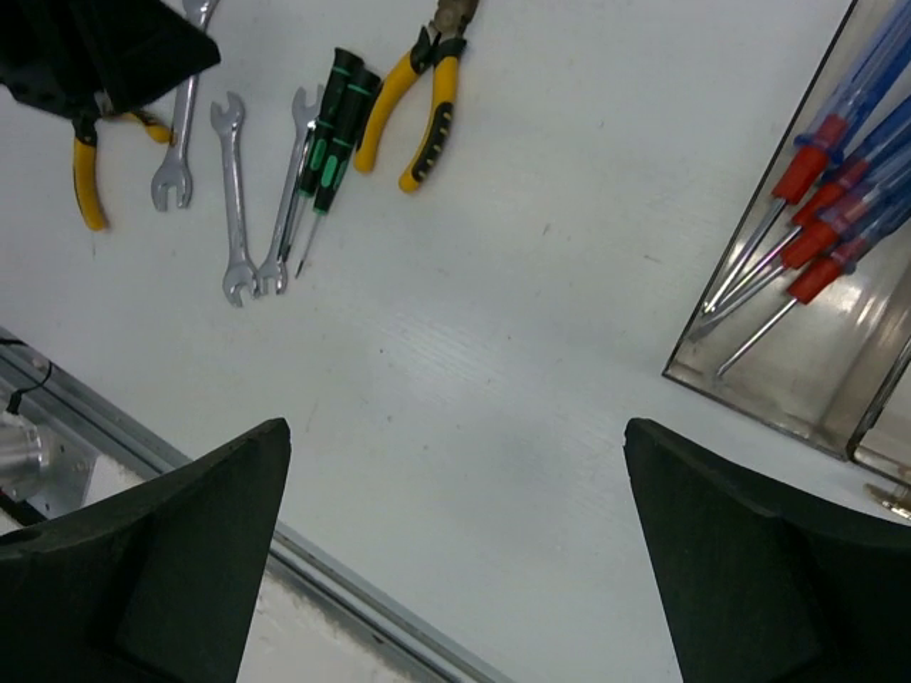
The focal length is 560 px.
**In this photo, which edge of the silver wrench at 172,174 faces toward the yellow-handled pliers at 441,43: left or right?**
right

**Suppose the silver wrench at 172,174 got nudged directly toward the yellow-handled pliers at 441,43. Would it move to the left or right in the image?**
right

